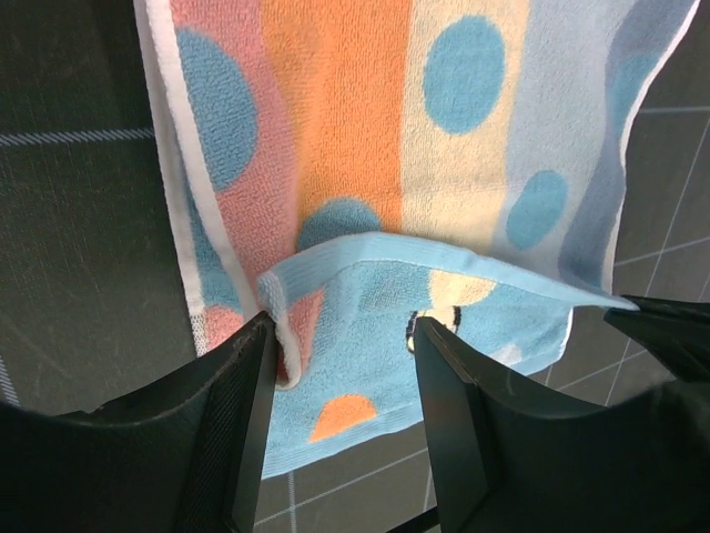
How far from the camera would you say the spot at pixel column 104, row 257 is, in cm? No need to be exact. Its depth is about 15 centimeters.
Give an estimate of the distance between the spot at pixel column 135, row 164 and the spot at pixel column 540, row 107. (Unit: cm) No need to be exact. They're about 18 centimeters apart.
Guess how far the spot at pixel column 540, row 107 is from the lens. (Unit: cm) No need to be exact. Somewhere near 21 centimeters.
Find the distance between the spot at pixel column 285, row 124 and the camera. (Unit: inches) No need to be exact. Somewhere near 6 inches.
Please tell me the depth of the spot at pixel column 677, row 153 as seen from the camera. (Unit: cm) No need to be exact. The spot at pixel column 677, row 153 sits about 30 centimeters away.
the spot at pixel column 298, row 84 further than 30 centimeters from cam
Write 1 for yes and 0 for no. 0
